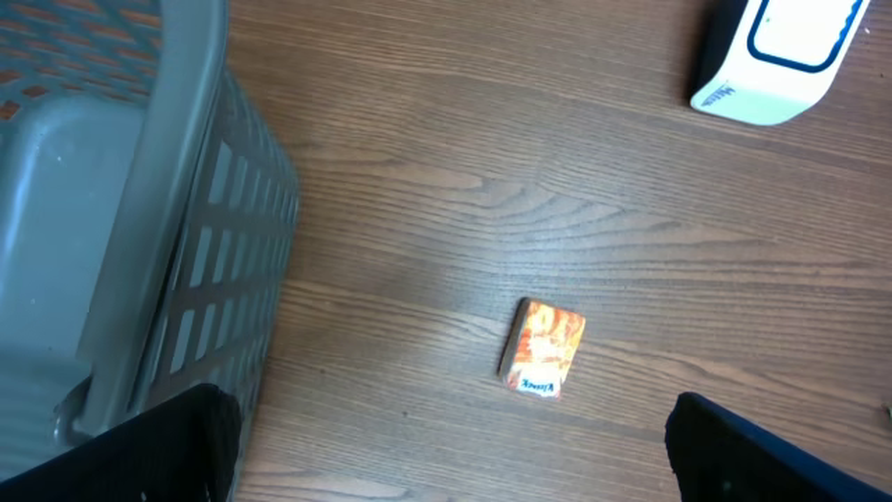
**Question:** Output the position of the orange packet relative to the camera: x, y, z in centimetres, axes x right, y down, z forward.
**Answer:** (8.3, 6.7, 37.8)

